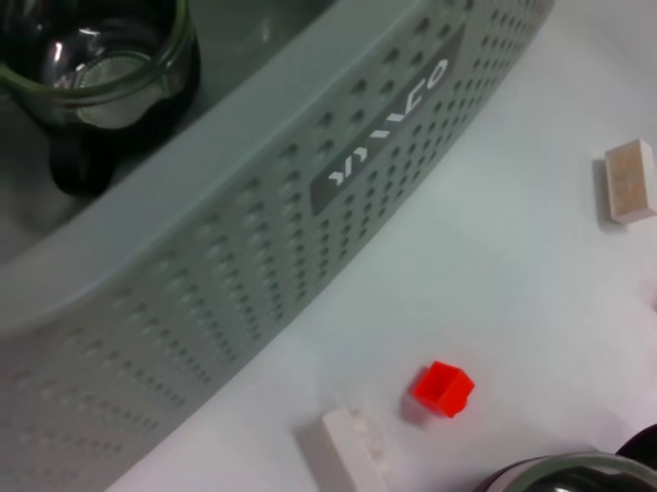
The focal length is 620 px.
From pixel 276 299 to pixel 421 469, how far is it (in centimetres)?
8.8

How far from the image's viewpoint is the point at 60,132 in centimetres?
22.3

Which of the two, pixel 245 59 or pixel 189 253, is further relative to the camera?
pixel 245 59

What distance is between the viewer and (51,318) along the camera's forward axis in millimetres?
83

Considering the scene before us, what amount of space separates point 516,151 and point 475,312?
77mm

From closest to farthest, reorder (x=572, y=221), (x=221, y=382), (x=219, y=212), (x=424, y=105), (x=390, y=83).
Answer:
1. (x=219, y=212)
2. (x=390, y=83)
3. (x=424, y=105)
4. (x=221, y=382)
5. (x=572, y=221)

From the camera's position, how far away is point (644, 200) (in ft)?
0.818

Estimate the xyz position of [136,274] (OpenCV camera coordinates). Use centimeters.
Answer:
(-3.1, 0.4, 10.5)

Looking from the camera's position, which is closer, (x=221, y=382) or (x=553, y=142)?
(x=221, y=382)

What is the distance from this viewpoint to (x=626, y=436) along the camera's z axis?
0.232 m

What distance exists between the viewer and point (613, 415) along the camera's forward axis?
234mm

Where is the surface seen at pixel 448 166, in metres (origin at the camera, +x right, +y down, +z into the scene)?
(0.054, -0.036, 0.269)

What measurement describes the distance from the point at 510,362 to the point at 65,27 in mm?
224

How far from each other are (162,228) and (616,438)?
207mm

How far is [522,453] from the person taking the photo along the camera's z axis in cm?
22.9

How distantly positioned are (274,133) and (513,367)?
17.8cm

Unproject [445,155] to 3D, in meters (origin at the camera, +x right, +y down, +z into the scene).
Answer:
(0.053, -0.041, 0.271)

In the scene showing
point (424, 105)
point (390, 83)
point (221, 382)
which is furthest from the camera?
point (221, 382)

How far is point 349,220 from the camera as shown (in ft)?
0.629

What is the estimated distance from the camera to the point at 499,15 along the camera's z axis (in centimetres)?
18.0

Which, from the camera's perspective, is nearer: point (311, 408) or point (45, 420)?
point (45, 420)

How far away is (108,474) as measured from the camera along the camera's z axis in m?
0.192

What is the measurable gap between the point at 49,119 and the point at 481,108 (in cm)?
17.4
